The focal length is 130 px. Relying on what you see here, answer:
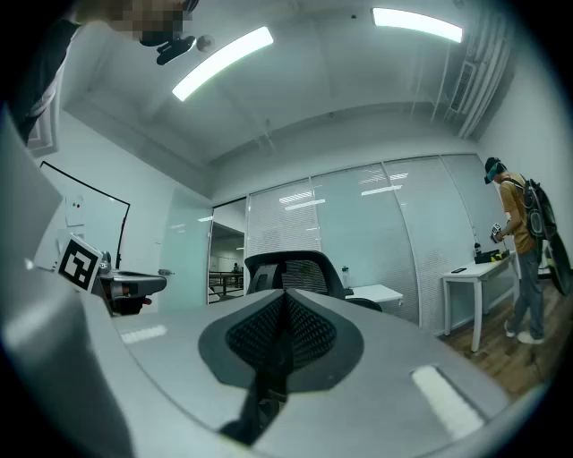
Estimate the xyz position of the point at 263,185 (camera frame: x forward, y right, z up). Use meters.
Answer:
(2.193, -0.387, 0.673)

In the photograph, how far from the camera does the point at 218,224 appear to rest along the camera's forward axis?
2406mm

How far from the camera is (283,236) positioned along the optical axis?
1.843 meters

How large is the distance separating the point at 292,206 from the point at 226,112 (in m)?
1.901

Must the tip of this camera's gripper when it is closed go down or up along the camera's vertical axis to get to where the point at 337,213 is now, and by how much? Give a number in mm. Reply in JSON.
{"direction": "up", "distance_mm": 211}

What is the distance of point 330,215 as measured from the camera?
167.4 cm

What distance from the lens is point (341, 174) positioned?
1.753m

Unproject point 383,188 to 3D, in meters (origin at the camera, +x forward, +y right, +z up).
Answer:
(1.494, 1.246, 0.483)

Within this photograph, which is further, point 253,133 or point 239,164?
point 239,164

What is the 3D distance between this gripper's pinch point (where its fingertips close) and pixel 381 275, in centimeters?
167.0

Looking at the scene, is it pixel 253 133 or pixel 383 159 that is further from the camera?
pixel 253 133

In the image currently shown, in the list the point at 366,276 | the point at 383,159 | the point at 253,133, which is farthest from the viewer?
the point at 253,133

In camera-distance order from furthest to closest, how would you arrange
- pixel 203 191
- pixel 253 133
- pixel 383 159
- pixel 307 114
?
pixel 203 191
pixel 253 133
pixel 307 114
pixel 383 159

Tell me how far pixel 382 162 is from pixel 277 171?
63.22 inches

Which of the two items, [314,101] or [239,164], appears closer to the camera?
[314,101]

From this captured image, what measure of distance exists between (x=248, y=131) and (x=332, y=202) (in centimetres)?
190.3

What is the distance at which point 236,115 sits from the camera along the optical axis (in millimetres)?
1783

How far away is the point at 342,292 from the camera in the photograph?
1.119 feet

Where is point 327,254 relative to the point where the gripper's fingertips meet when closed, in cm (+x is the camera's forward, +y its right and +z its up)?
(146.4, 49.3, -29.3)

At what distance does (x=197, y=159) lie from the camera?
7.776ft

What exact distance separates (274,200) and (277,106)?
59.41 inches

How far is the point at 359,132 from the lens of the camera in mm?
1810

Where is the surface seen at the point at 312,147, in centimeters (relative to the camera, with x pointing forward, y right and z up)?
(205.2, 42.0, 131.3)

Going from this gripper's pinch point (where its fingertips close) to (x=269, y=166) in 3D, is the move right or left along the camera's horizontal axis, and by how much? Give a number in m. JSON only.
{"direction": "left", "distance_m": 0.290}

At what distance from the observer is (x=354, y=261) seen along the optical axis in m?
1.437

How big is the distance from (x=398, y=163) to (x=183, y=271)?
11.807 feet

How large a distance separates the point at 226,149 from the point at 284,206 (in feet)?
5.716
